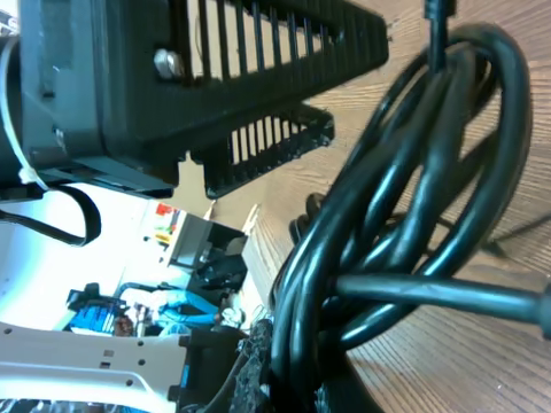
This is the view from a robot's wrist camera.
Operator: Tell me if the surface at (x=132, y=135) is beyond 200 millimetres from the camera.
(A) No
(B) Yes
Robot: A
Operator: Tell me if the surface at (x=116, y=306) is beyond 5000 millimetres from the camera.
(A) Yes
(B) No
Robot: B
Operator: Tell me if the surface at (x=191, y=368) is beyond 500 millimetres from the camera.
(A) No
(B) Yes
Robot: A
